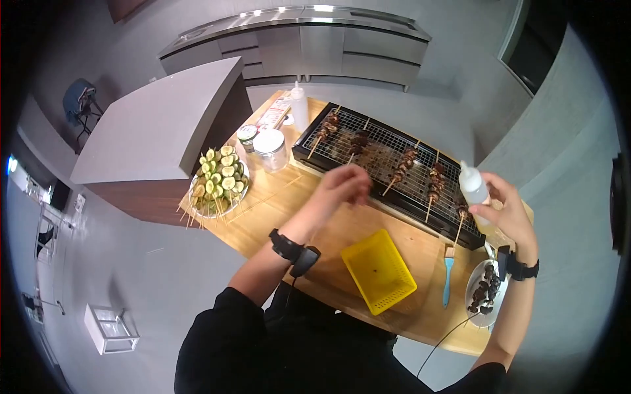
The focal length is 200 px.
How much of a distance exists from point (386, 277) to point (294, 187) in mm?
341

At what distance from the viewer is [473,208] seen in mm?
273

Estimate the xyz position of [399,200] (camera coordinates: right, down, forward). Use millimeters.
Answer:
(228, -12, 529)

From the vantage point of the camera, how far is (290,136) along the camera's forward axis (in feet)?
2.091

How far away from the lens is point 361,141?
20.27 inches

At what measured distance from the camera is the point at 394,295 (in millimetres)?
398

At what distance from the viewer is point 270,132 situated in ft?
1.708

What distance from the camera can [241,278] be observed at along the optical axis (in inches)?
14.18

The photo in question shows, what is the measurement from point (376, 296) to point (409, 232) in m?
0.184

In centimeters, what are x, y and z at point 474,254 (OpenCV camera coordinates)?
(48.9, 15.7, 47.2)

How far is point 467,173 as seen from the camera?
26.0 cm

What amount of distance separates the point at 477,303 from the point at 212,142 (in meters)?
0.970

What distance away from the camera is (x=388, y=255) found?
0.432 m

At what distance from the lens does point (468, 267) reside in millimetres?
451

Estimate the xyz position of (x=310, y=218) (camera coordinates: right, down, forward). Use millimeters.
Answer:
(-13, 26, 376)

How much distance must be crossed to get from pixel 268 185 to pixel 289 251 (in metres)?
0.246

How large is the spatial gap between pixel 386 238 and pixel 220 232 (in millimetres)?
419

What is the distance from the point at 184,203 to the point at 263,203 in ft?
0.913
